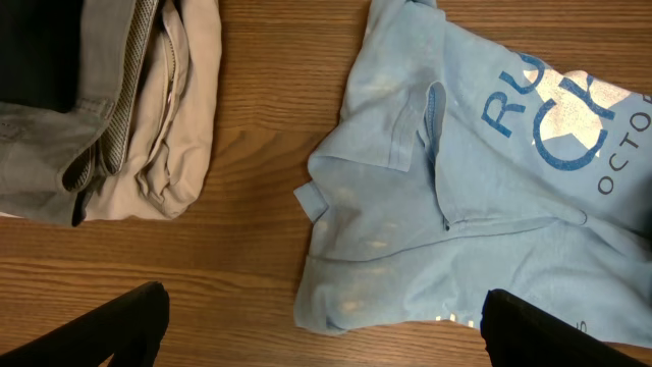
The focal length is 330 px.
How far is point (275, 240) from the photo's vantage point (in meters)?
0.284

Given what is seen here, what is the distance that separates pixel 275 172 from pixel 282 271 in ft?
0.279

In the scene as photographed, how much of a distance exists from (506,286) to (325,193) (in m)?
0.161

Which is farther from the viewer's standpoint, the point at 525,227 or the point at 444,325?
the point at 444,325

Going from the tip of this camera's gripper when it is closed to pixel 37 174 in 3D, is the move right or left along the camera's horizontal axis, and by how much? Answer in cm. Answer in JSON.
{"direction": "left", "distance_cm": 15.5}

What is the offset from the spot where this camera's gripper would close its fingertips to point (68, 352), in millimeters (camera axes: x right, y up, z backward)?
(-47, 3, 35)

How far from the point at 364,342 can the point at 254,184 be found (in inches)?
6.50

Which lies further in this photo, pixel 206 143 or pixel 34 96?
pixel 206 143

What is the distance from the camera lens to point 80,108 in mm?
194

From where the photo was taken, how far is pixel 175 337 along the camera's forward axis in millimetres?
293

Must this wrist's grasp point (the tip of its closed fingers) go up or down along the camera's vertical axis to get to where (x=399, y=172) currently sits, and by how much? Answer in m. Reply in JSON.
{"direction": "up", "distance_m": 0.043}

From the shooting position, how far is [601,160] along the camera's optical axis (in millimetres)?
260

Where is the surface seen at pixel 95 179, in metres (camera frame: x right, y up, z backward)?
(-0.156, 0.003, -0.220)

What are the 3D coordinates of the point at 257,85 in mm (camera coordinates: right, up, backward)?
(-59, 83, -278)

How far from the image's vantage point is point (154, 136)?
24.0 cm

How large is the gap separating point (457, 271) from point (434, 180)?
74 millimetres

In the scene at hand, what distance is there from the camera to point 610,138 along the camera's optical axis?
25.7cm

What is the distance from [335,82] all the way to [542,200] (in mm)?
187

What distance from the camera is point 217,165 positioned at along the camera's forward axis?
283 mm

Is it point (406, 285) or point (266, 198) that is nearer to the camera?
point (406, 285)

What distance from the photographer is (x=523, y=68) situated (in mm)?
251

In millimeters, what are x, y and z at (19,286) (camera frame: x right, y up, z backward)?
(-281, -94, -299)

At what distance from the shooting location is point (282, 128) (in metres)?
0.279

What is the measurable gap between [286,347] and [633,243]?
298 mm

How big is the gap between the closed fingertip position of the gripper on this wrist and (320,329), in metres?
0.199

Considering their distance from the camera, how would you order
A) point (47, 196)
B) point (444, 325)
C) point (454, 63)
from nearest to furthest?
point (47, 196), point (454, 63), point (444, 325)

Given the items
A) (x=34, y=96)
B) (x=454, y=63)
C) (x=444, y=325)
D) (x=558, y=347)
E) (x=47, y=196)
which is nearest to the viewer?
(x=558, y=347)
